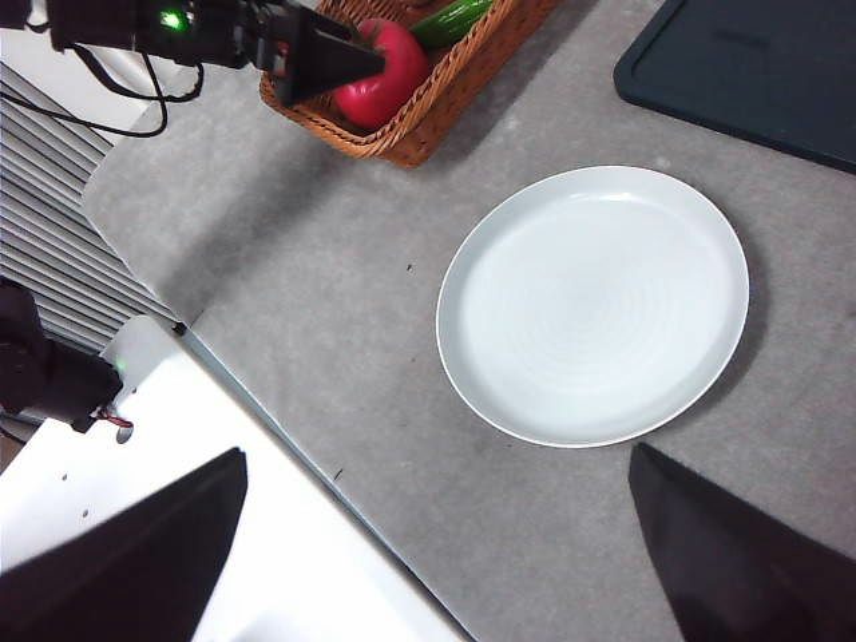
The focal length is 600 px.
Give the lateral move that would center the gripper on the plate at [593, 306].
right 9.4 cm
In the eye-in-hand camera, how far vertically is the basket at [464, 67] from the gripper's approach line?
up 8.4 cm
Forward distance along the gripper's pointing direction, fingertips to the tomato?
about 40.1 cm
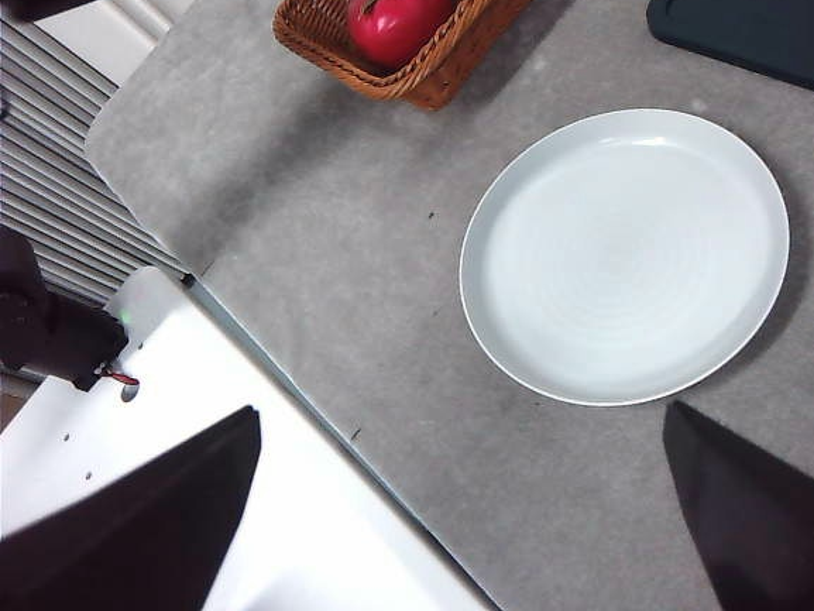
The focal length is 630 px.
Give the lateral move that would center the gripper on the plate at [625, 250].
right 9.5 cm
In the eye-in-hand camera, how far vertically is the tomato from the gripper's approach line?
up 8.5 cm
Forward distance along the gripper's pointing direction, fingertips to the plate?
about 24.6 cm
